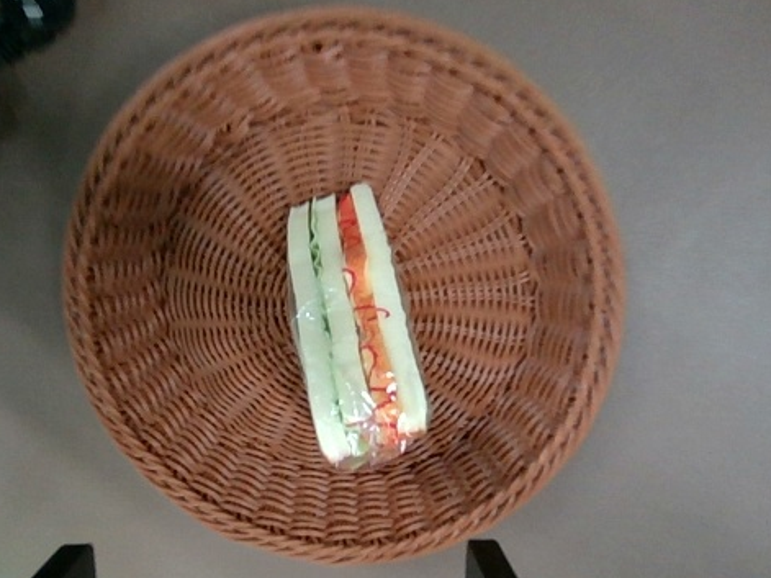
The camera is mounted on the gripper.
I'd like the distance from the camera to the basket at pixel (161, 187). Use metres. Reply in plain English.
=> The camera sees the basket at pixel (161, 187) at a depth of 0.351 metres.
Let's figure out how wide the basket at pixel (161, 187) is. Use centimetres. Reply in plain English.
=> The basket at pixel (161, 187) has a width of 28.9 centimetres.
